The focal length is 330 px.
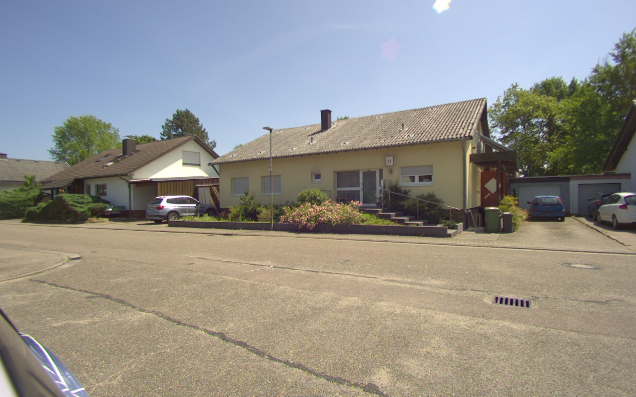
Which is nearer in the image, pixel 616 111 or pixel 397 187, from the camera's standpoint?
pixel 397 187

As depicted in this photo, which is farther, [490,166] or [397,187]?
[490,166]

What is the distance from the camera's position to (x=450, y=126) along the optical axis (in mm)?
17275

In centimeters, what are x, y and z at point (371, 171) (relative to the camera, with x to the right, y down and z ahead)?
(310, -133, 1758)

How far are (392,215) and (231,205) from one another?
12.2 m

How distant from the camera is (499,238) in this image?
43.9ft

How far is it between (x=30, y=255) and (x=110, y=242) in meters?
2.85

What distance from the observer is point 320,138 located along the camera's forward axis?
73.7 feet

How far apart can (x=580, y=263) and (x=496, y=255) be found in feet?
6.00

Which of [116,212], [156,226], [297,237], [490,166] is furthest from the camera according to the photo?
[116,212]

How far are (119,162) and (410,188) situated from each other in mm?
25942

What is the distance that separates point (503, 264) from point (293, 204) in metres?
13.7

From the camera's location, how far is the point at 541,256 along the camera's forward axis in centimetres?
921

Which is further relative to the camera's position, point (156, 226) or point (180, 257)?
point (156, 226)

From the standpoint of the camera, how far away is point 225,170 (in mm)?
23434

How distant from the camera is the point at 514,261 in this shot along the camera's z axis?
8.33m

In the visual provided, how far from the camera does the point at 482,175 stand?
2054 cm

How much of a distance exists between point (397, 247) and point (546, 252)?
4.28m

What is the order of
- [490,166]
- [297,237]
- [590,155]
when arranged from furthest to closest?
[590,155], [490,166], [297,237]

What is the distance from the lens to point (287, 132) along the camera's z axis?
2881 cm

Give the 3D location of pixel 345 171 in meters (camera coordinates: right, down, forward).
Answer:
(1.80, -1.41, 18.35)

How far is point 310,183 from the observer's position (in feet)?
64.3

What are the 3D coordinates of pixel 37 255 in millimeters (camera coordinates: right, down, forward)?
(-8584, 1775, 10306)
